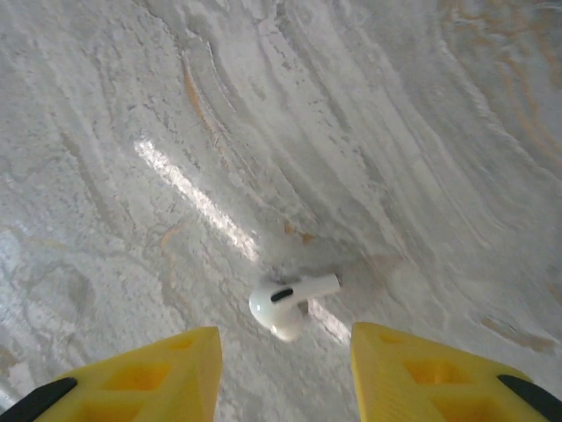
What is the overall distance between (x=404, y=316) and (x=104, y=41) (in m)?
0.145

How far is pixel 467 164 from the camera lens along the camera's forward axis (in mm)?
105

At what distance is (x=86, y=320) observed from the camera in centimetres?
15.5

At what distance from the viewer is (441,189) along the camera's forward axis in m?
0.108

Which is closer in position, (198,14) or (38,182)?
(198,14)

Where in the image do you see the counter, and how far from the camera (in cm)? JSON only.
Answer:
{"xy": [176, 132], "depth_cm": 12.4}

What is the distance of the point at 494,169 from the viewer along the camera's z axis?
10.4 centimetres

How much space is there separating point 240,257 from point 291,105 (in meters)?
0.058

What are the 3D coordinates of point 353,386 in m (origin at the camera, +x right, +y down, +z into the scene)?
(0.027, 0.068, 0.132)

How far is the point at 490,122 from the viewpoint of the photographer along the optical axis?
0.101 m

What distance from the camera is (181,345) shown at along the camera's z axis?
79 mm

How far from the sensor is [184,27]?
11.4cm

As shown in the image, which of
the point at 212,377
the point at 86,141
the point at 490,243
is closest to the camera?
the point at 212,377

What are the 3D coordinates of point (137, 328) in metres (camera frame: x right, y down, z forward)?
(-0.064, 0.051, 0.149)

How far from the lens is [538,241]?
10.6 cm

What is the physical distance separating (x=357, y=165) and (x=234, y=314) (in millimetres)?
75

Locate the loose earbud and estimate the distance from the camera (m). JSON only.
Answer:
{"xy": [285, 303], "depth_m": 0.120}

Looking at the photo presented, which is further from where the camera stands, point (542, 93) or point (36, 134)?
point (36, 134)

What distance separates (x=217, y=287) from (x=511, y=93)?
11.8cm
